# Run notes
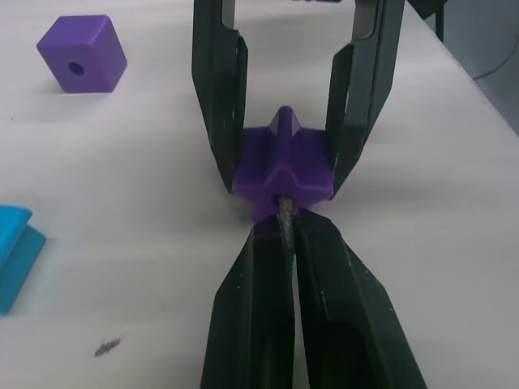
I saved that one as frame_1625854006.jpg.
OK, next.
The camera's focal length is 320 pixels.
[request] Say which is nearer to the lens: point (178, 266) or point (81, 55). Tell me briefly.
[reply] point (178, 266)
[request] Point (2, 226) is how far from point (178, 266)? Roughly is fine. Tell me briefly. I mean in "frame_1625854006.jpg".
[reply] About 5 cm apart.
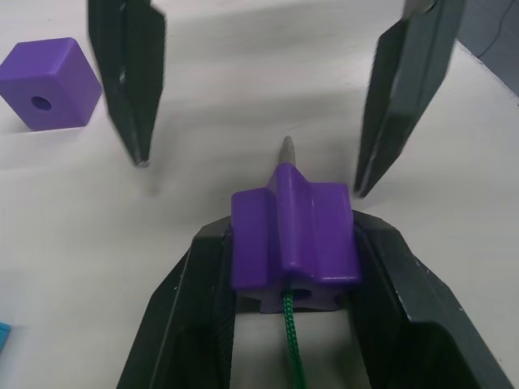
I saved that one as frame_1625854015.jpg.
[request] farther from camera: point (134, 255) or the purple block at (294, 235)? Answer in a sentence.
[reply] Point (134, 255) is more distant.
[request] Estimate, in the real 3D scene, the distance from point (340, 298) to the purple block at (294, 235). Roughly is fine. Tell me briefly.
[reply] Somewhere around 2 cm.
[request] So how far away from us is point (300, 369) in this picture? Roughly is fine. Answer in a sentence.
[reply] I'd say 8 cm.
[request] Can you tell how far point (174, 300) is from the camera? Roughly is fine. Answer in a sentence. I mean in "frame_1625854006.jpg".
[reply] The depth is 10 cm.
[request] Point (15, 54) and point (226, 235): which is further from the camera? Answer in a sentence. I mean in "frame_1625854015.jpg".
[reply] The farther one is point (15, 54).
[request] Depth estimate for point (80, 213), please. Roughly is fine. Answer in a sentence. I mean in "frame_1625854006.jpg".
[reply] It's about 12 cm away.
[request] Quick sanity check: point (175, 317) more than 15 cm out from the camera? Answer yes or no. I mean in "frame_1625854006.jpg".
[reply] No
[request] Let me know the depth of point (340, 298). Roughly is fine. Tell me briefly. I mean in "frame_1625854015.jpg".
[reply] 8 cm, roughly.
